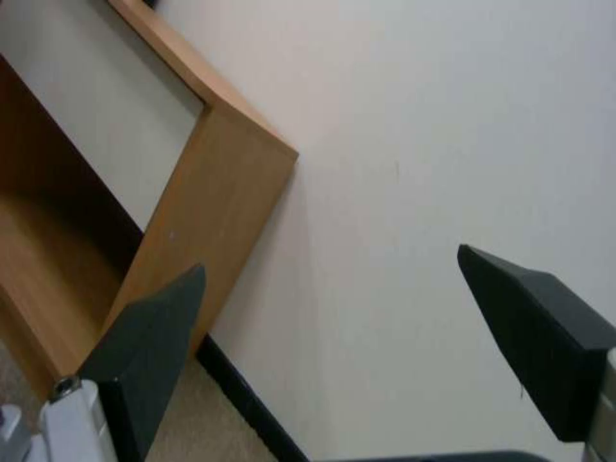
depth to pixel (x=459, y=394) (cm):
59.6
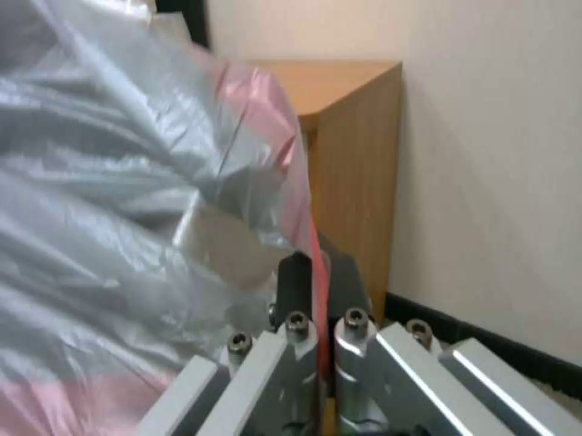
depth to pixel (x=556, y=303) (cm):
51.6
